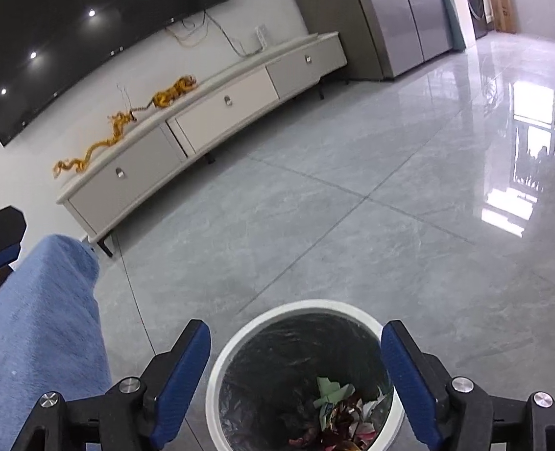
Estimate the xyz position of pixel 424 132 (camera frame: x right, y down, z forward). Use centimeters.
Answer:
(59.9, -39.4, 110.0)

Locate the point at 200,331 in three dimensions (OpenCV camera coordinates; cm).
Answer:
(-3.0, 4.1, 10.9)

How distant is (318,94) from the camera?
6.196ft

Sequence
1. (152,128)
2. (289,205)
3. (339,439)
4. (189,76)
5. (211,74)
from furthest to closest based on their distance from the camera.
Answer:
(211,74) > (189,76) > (152,128) > (289,205) > (339,439)

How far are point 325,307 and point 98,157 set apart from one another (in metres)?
1.39

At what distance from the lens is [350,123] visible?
1.39 m

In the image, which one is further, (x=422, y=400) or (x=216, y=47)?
(x=216, y=47)

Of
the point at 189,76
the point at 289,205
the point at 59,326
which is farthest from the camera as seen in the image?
the point at 189,76

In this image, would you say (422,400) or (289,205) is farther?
(289,205)

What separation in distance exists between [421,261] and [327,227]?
1.025 feet

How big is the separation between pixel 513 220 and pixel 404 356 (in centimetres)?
81.7

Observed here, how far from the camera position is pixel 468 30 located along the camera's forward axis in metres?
1.76

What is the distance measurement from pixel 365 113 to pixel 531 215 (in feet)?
3.29

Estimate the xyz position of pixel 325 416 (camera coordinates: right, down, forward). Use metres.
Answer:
(0.073, 0.307, 0.411)

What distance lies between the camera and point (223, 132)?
4.989 ft

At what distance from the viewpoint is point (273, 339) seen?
0.42m

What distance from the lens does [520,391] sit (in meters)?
0.36

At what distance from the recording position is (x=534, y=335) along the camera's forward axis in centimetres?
41.8

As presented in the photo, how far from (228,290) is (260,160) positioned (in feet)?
2.48

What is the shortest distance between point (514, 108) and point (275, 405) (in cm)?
152.3

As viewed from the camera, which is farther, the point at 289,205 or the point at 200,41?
the point at 200,41

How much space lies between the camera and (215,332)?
2.536 feet

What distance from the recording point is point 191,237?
3.829 feet
